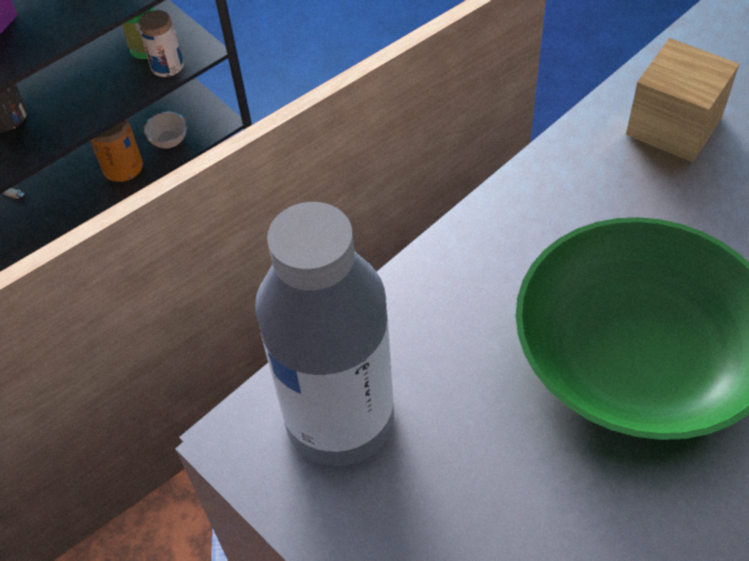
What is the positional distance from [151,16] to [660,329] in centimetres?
147.9

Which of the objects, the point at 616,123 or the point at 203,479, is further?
the point at 616,123

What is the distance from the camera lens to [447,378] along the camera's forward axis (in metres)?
0.477

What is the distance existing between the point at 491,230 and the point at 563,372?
0.095m

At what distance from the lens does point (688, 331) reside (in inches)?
18.92

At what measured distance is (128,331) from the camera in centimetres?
120.3

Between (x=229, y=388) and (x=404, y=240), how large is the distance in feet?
1.081

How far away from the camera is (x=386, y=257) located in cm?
148.2

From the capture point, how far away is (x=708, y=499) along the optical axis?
0.436 m

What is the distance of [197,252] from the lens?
3.908ft

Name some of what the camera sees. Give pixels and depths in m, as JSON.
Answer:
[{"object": "bottle", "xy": [326, 337], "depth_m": 0.373}]

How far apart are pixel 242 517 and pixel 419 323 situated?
4.97 inches

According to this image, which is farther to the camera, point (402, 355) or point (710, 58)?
point (710, 58)

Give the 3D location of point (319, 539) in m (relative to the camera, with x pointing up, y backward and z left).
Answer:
(-0.111, -0.434, 0.023)

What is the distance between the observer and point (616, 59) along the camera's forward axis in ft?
7.754

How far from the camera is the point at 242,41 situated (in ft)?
8.080

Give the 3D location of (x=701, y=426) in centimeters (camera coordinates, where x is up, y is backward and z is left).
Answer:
(-6.2, -43.3, -13.9)

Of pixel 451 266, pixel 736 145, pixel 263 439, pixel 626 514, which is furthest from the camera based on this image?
pixel 736 145
